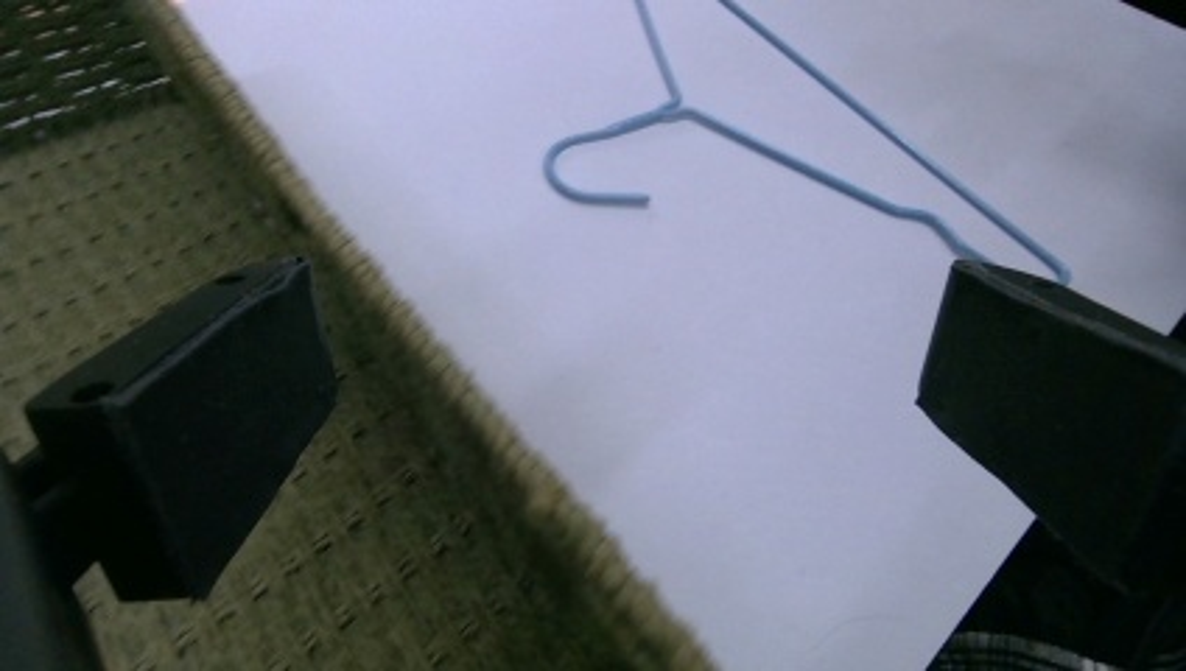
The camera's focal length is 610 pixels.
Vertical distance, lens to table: 21.7 cm.
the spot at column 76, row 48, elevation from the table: 2.8 cm.
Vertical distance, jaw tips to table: 13.0 cm.
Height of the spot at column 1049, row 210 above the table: 0.0 cm.
